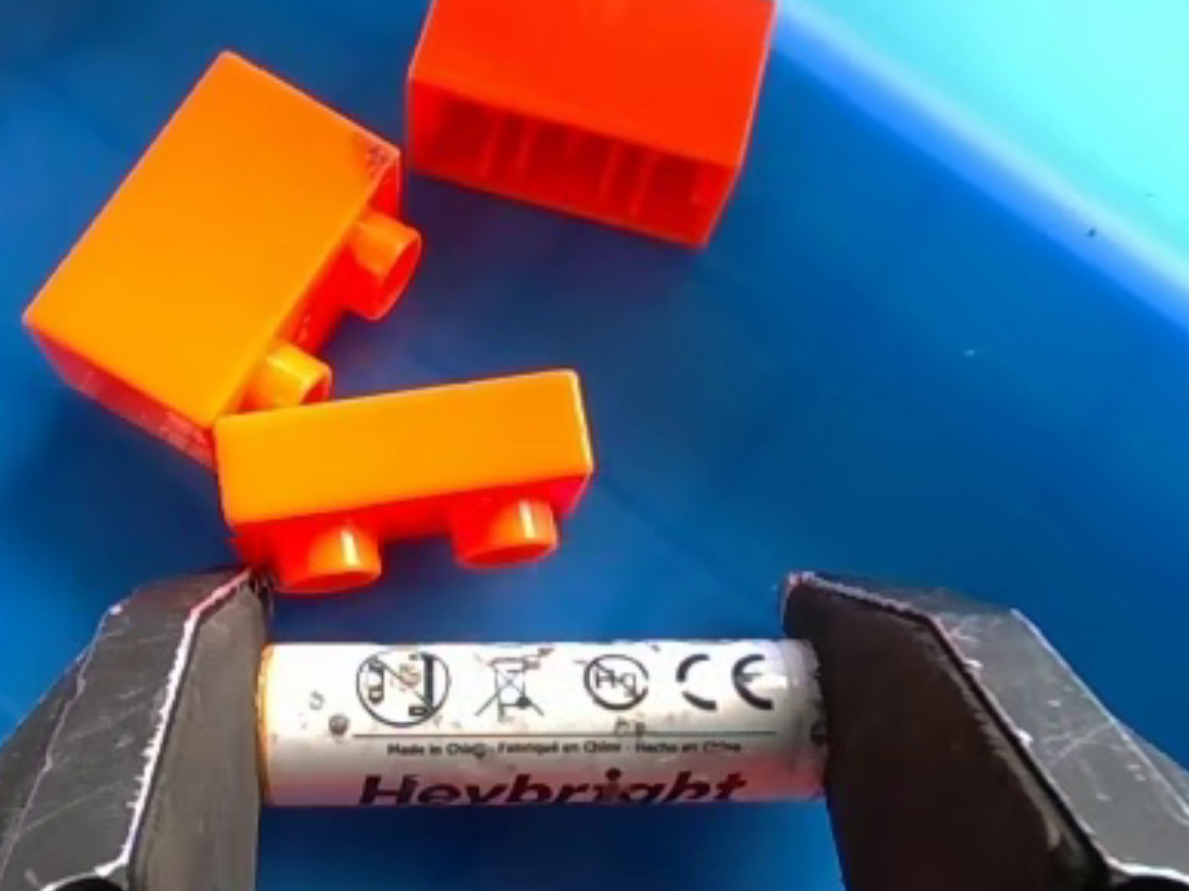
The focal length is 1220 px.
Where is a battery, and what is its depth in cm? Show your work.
Pixel: (539, 723)
Edges: (259, 725), (821, 720)
Size in pixels = √((821 - 259)² + (725 - 720)²) = 562 px
True size ≈ 4.7 cm
Depth = focal length · true size / size in pixels = 1220 · 4.7 / 562 = 10.2 cm
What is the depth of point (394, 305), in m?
0.118
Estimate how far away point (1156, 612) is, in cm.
11.2
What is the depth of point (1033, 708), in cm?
7.4
